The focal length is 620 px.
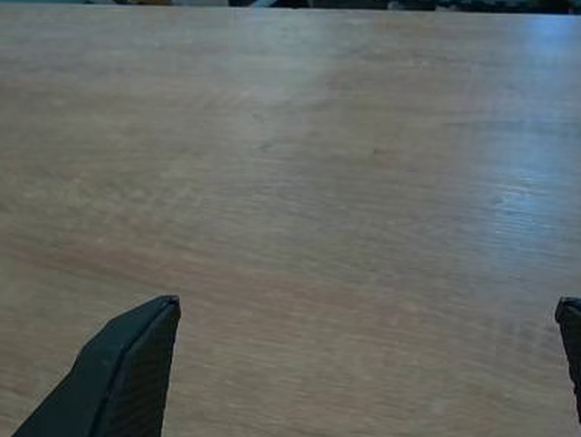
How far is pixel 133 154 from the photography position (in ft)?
1.36

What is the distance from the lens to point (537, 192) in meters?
0.34

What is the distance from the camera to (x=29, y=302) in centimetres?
29.7

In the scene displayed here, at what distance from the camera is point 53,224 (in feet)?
1.15

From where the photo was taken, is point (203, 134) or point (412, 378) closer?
point (412, 378)

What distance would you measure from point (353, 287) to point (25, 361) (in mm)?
143

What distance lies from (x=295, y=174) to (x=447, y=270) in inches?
4.74

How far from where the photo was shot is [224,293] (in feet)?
0.95

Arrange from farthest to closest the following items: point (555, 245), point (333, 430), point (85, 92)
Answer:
point (85, 92), point (555, 245), point (333, 430)

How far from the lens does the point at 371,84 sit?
0.48 meters

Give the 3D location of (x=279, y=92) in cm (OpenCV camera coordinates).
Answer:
(-0.8, -9.6, 48.0)

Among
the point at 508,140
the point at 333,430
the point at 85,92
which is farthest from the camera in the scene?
the point at 85,92

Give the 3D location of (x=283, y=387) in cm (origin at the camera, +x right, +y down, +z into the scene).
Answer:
(-0.3, 6.4, 23.9)

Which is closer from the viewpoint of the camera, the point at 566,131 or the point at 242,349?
the point at 242,349

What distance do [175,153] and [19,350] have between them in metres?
0.18

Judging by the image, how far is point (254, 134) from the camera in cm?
42.3

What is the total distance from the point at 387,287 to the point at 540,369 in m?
0.07

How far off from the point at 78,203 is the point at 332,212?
14.8 centimetres

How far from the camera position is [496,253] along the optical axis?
11.63 inches

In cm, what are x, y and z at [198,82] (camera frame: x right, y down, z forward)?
(-7.3, -10.9, 51.0)

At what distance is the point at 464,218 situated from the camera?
12.66 inches

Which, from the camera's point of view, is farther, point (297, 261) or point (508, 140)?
point (508, 140)

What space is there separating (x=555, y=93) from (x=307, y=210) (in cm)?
21.4
